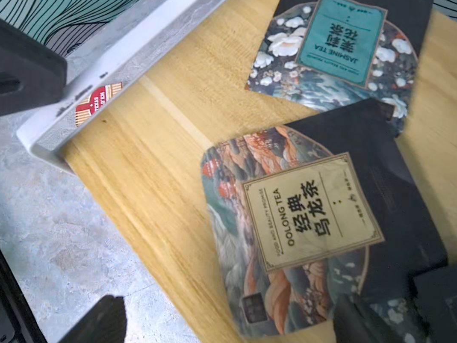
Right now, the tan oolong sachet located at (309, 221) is 53 mm from the gripper tips.
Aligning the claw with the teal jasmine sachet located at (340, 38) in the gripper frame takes 61 mm right and 66 mm up.
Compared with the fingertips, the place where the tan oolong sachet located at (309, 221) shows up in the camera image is higher.
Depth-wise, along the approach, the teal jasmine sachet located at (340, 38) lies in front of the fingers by 103 mm.
